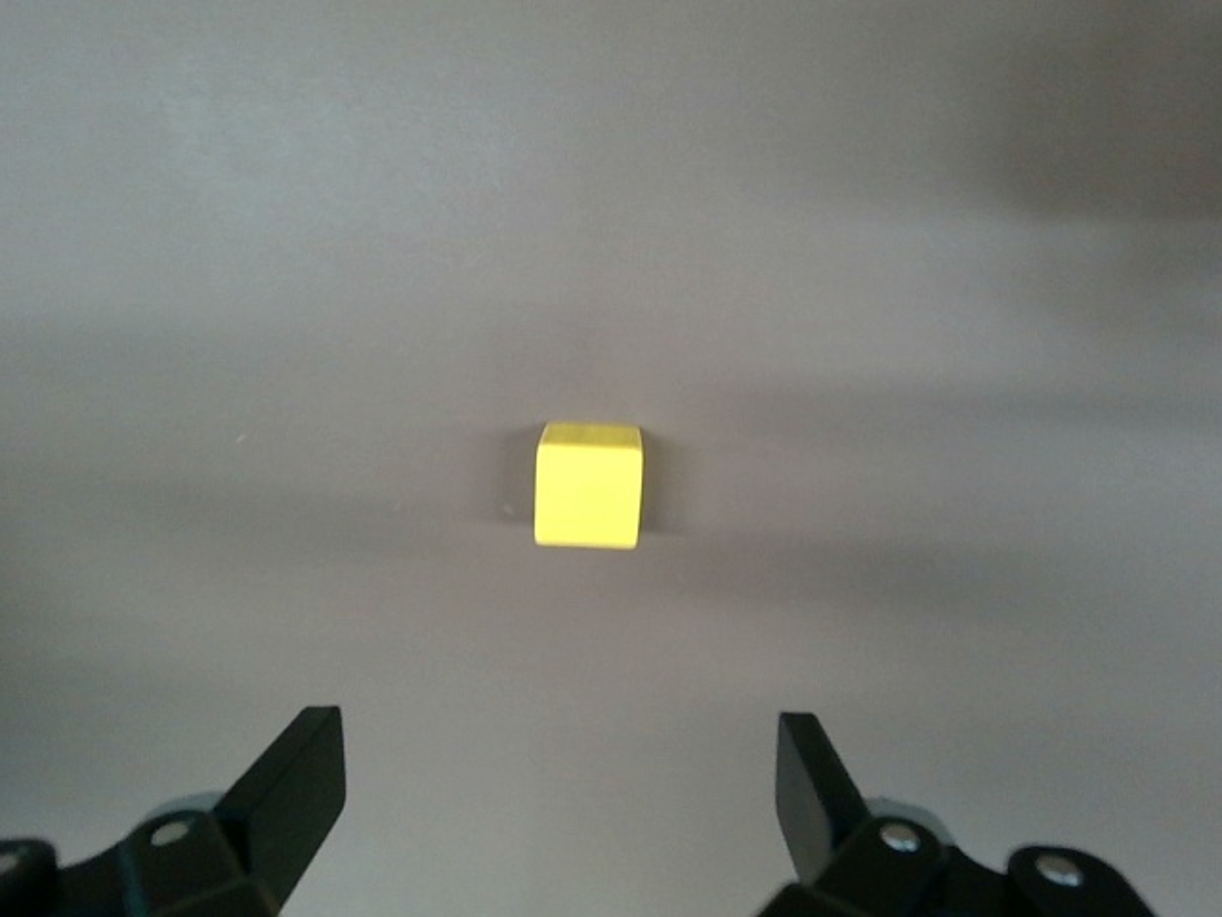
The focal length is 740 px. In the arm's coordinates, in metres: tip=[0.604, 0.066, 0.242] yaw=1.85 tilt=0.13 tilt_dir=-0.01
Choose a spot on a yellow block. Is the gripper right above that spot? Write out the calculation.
Yellow block: pixel (592, 463)
Spot straight below the gripper: (603, 491)
Offset right in the image: about -0.004 m
Offset up in the image: about 0.014 m
Image right, in the arm's axes = (cos(yaw), sin(yaw)) = (cos(1.85), sin(1.85)) = (-0.276, 0.961)
Image up, in the arm's axes = (-sin(yaw), cos(yaw)) = (-0.961, -0.276)
Move = offset right * image right + offset up * image up = -0.004 * (-0.276, 0.961) + 0.014 * (-0.961, -0.276) = (-0.012, -0.008) m
New position = tip + move = (0.604, 0.066) + (-0.012, -0.008) = (0.592, 0.058) m
Length of the move = sqrt((-0.012)^2 + (-0.008)^2) = 0.014 m
Lined up (within 0.02 m)? 0.014 < 0.02, so yes
